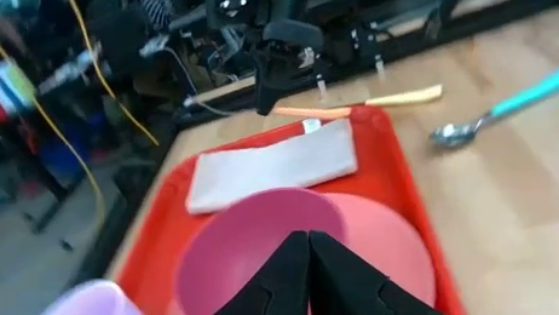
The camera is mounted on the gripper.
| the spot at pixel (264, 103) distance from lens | 47.5 centimeters. |
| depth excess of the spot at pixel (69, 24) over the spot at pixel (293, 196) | 306.4 centimeters. |
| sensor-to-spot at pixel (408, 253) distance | 34.0 centimeters. |
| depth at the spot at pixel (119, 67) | 205.0 centimeters. |
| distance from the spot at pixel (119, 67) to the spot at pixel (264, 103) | 181.9 centimeters. |
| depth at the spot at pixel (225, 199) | 52.8 centimeters. |
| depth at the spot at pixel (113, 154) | 340.6 centimeters. |
